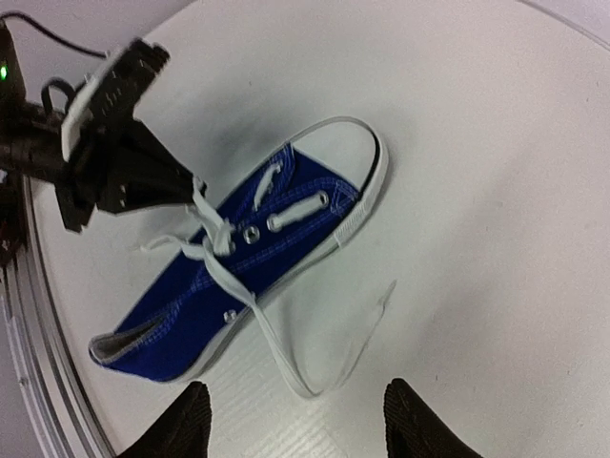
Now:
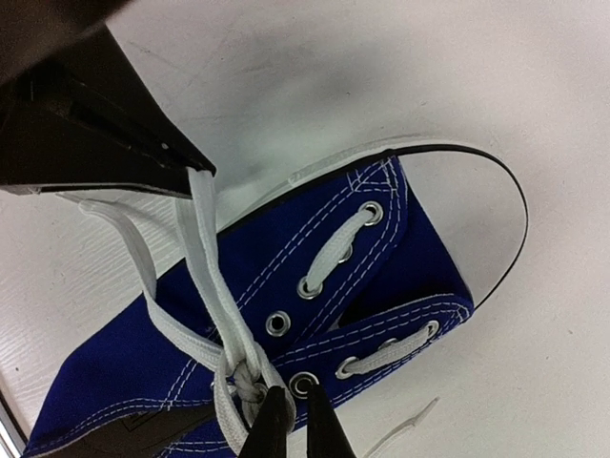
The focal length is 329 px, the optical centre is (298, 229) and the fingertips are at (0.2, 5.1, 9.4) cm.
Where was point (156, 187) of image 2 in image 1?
[176, 183]
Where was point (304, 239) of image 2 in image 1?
[250, 193]
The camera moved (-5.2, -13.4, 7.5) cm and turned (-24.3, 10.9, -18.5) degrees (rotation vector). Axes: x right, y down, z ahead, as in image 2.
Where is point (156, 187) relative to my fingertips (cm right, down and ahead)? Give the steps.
Same point in image 1: (176, 183)
Lens distortion: small
With the camera's turn undone = (176, 183) rotated by (24.3, -10.9, 18.5) degrees = (118, -56)
Shift in y = -56 − 187 = -243 px
Pixels from centre = -56 − 229 = -285 px
Depth = (focal length × move down − pixels from centre × move ahead) ÷ shift = (329 × (-13.4) − (-285) × 7.5) ÷ (-243) = (-4408.6 − (-2137.5)) ÷ (-243) = -2271.1 ÷ (-243) = 9.3 cm
Right of the camera ≈ -4.3 cm
Down from the camera ≈ -1.3 cm
From the fingertips = (right, down, depth) − fingertips = (-4.3, -1.3, 9.3) − (0.2, 5.1, 9.4) = (-4.5, -6.4, -0.1) cm
If I closed now, would that point be between the fingertips? no
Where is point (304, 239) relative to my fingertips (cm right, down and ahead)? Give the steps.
Same point in image 1: (250, 193)
Lens distortion: small
With the camera's turn undone = (250, 193) rotated by (24.3, -10.9, 18.5) degrees = (213, 2)
Shift in y = 2 − 239 = -237 px
Pixels from centre = 2 − 229 = -227 px
Depth = (focal length × move down − pixels from centre × move ahead) ÷ shift = (329 × (-13.4) − (-227) × 7.5) ÷ (-237) = (-4408.6 − (-1702.5)) ÷ (-237) = -2706.1 ÷ (-237) = 11.4 cm
Right of the camera = (x − centre x) × depth ÷ focal length = (304 − 298) × 11.4 ÷ 329 = 0.2 cm
Down from the camera = (y − centre y) × depth ÷ focal length = (239 − 229) × 11.4 ÷ 329 = 0.3 cm
From the fingertips = (right, down, depth) − fingertips = (0.2, 0.3, 11.4) − (0.2, 5.1, 9.4) = (0.0, -4.8, 2.0) cm
If I closed now, would that point be between the fingertips? no
